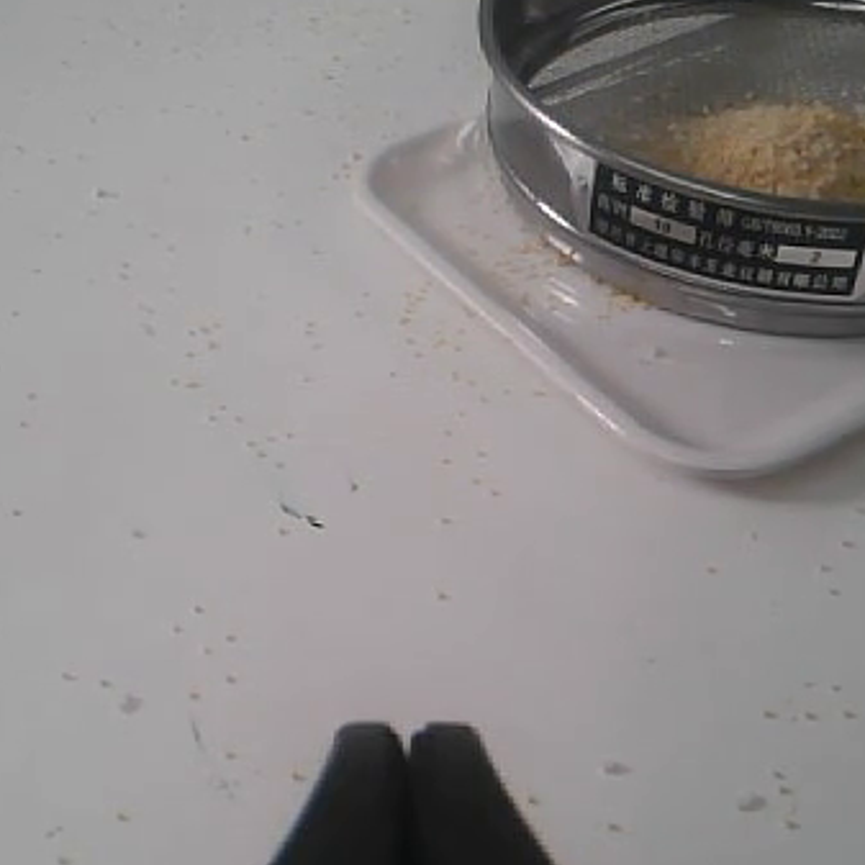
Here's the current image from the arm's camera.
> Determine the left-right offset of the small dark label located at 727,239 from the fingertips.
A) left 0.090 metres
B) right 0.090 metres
B
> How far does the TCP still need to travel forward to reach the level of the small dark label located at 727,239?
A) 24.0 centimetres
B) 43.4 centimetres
A
